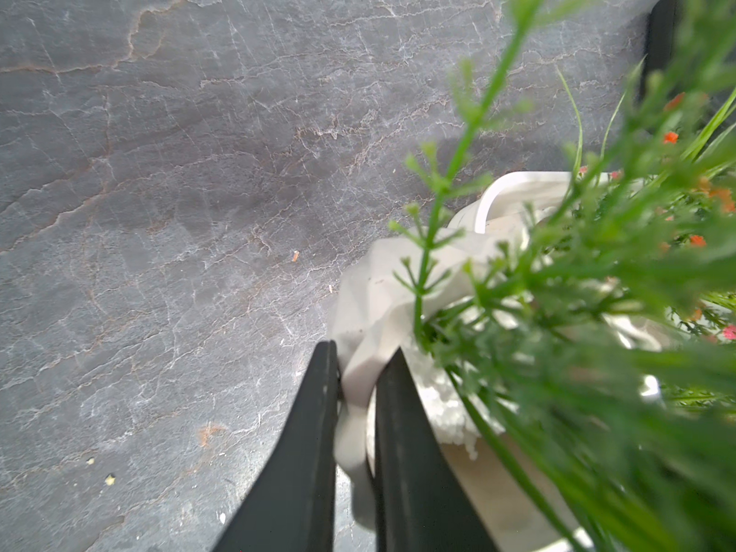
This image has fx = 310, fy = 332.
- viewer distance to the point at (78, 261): 20.4 cm
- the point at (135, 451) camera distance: 19.6 cm
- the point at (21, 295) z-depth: 18.7 cm
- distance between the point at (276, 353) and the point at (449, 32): 44.1 cm
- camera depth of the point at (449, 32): 41.7 cm
